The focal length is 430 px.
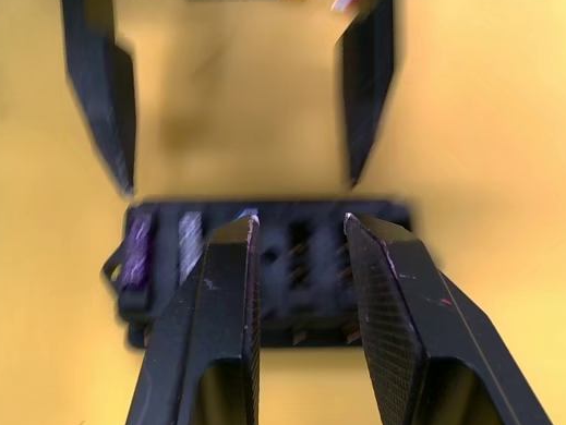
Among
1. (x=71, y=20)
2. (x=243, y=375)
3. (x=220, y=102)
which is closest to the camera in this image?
(x=243, y=375)

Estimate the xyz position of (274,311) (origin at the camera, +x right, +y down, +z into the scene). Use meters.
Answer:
(-0.003, 0.028, 0.123)

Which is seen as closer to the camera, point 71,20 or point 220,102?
point 71,20

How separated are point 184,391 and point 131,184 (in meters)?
0.086

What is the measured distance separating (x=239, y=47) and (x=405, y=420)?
15.3cm

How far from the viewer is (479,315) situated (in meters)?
0.067

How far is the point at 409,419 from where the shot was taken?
6.8 cm

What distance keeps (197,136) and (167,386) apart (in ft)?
0.393

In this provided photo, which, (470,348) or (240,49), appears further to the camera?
(240,49)

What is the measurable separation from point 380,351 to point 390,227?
24 mm

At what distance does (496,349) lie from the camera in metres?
0.063

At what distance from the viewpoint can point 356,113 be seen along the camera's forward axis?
0.134 metres

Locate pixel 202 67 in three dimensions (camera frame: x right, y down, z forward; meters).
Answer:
(-0.034, -0.060, 0.173)

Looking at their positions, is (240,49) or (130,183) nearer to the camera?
(130,183)

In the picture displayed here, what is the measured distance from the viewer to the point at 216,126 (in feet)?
0.545

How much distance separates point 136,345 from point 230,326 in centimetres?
8.4

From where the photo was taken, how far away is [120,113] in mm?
128

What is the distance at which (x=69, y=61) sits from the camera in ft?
0.401

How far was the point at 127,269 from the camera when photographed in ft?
0.422

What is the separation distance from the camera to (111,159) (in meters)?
0.125

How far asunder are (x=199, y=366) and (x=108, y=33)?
0.364 ft

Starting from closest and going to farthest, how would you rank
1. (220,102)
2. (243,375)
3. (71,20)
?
(243,375)
(71,20)
(220,102)

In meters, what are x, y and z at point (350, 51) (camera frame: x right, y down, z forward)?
(0.022, -0.052, 0.137)
